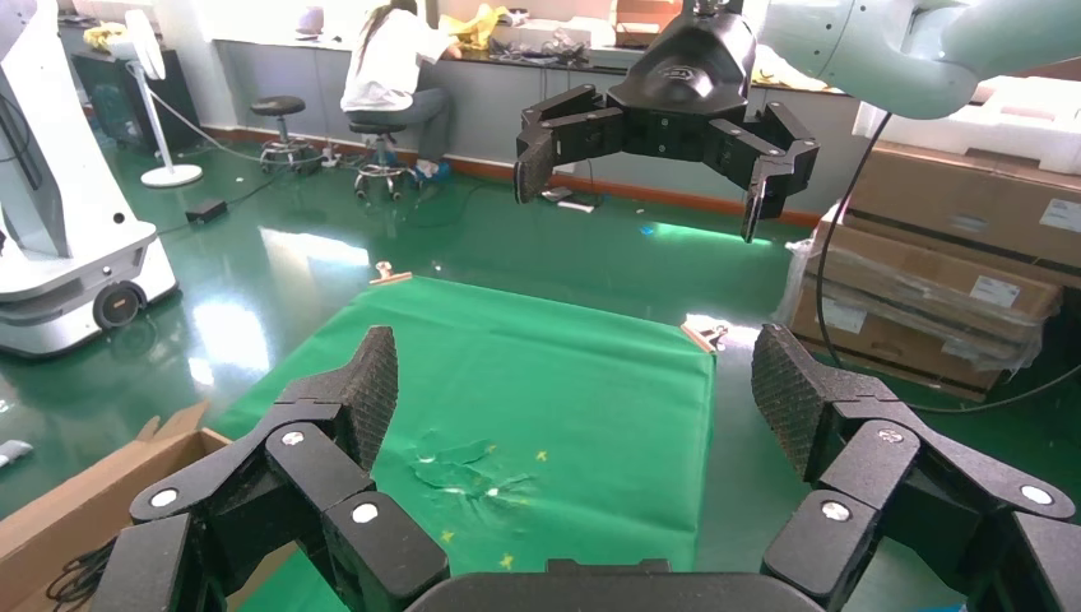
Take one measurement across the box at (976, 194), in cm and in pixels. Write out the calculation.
Real size ~ 26.6 cm
Edges: (961, 257), (986, 159)
Size in the image = sqrt((986 - 961)**2 + (257 - 159)**2) = 101 px
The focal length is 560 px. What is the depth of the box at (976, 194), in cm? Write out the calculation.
Depth = focal length * real size / size in the image = 560 * 26.6 / 101 = 147.5 cm
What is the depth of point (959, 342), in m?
1.62
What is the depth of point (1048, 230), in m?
1.41
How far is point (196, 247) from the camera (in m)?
2.53
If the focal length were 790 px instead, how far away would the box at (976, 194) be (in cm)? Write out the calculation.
Depth = focal length * real size / size in the image = 790 * 26.6 / 101 = 208.1 cm
